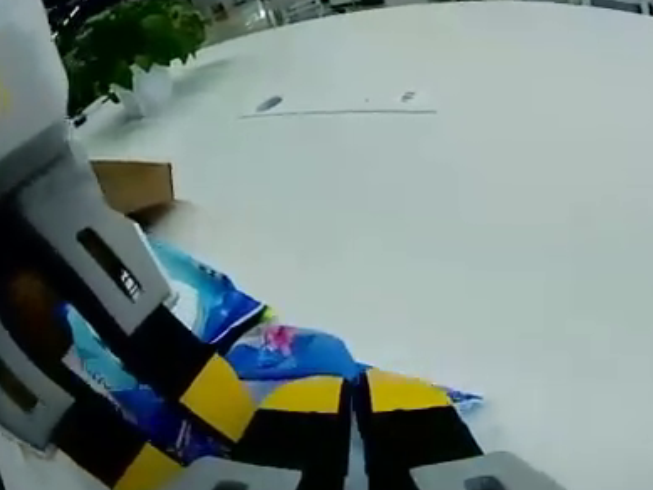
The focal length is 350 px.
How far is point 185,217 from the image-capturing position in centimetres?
34.9

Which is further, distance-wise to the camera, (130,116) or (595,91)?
(130,116)

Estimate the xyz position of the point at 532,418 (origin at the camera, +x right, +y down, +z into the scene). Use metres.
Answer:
(0.098, 0.088, 0.136)

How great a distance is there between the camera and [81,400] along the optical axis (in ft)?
0.262

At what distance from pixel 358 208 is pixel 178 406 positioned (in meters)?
0.210

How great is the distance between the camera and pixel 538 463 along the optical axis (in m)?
0.120

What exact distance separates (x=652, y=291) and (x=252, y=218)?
31.3cm

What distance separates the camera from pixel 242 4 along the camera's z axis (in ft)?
16.443

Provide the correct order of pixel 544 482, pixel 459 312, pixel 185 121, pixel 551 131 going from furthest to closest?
pixel 185 121 > pixel 551 131 > pixel 459 312 > pixel 544 482

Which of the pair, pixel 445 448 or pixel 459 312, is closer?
pixel 445 448

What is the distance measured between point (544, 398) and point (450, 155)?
0.214 metres

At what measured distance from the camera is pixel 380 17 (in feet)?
2.351

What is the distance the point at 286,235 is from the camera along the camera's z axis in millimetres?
281

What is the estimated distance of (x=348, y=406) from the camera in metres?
0.093

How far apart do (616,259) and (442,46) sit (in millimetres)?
448

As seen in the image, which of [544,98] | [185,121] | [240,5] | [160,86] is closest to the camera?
[544,98]

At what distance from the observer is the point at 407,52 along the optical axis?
1.598 ft

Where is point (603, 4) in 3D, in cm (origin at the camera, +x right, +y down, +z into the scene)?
(165.3, -143.0, 125.1)

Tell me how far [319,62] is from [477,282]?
511mm

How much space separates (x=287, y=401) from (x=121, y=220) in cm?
7.3

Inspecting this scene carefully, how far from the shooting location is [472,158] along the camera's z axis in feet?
0.898

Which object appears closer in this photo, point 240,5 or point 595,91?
point 595,91

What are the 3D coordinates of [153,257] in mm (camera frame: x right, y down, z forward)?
(-55, 5, 102)
